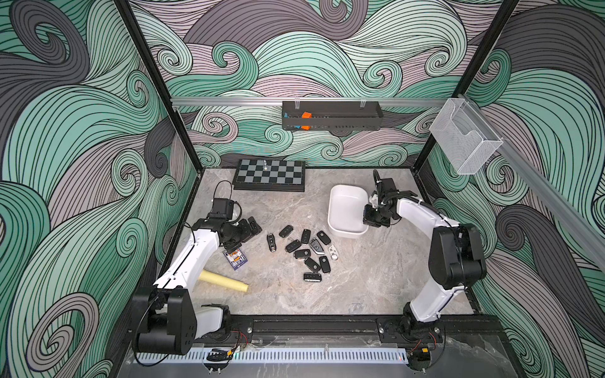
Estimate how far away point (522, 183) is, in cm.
65.8
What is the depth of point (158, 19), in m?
0.761
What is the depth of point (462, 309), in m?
0.796
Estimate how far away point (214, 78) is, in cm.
91.6
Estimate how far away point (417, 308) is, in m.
0.634
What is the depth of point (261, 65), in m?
0.880
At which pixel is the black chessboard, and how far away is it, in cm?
(279, 175), 115.5 cm
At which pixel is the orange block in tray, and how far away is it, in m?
(305, 114), 0.884 m
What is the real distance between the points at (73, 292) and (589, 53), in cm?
137.2
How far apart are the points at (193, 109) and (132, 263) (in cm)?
65.4
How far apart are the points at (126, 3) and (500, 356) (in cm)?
158.9
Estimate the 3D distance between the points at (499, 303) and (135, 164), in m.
1.327
